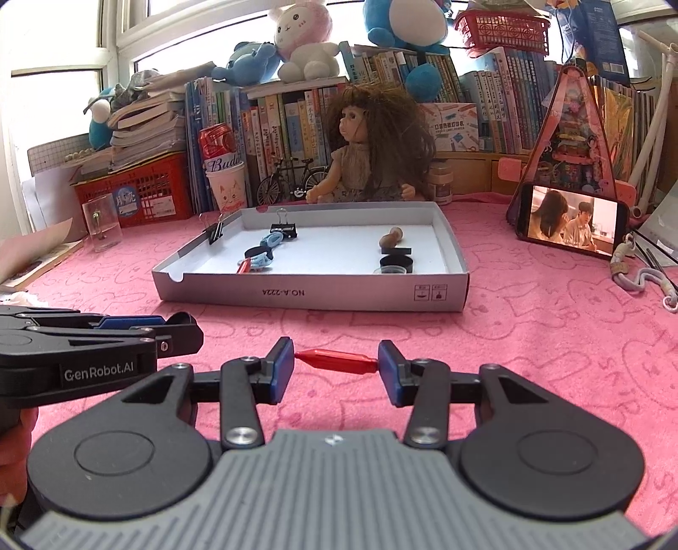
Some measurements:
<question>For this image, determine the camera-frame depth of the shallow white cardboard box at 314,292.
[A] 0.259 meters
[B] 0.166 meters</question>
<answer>A</answer>
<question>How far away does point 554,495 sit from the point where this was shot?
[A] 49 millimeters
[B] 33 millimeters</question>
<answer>B</answer>
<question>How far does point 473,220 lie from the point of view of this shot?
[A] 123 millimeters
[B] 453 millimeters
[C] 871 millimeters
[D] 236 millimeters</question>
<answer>B</answer>
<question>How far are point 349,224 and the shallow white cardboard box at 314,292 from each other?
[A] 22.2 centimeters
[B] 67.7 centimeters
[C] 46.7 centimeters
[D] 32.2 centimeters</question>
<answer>A</answer>
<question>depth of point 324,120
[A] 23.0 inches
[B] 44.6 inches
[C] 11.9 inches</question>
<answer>A</answer>
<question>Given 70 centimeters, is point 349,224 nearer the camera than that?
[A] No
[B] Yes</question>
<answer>B</answer>
